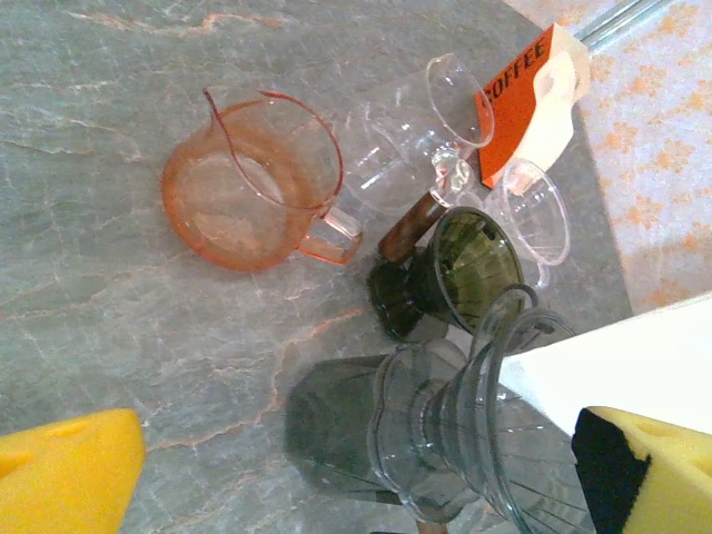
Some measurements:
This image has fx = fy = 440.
I'm trying to tell which is farther from the camera, point x=47, y=115 or point x=122, y=503.
point x=47, y=115
How far does the camera sit from point x=561, y=65 (cm)?
45.0
Depth estimate for point x=613, y=28, please. Report lengths in cm.
75.7
More than 39 cm between the camera and point x=650, y=288?
Yep
Could you estimate how far point x=680, y=284 is from the camera (cm)?
67.4
Please tell me the depth of point x=586, y=18 as seen from the camera. Report lengths in cm.
76.8
Distance, point x=613, y=28 to point x=650, y=288 (cm)?
45.6
